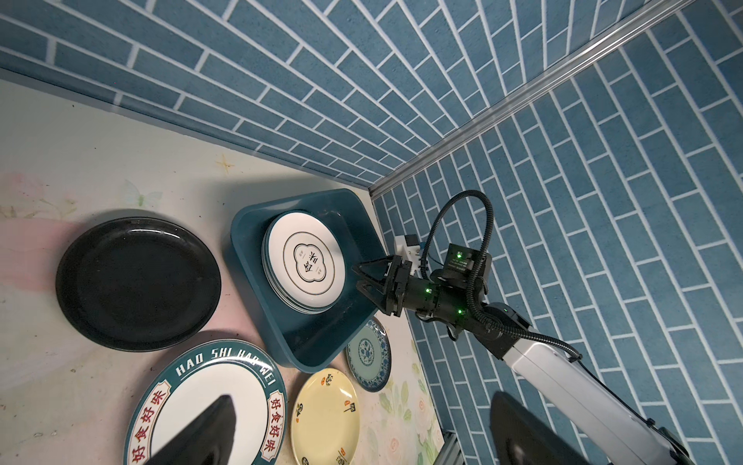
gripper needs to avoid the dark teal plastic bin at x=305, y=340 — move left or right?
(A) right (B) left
(A)
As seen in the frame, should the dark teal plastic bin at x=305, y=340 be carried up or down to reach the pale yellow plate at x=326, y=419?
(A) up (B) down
(B)
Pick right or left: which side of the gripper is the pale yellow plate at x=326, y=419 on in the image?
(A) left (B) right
(A)
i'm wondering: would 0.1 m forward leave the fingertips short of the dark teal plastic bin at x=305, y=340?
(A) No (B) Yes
(B)
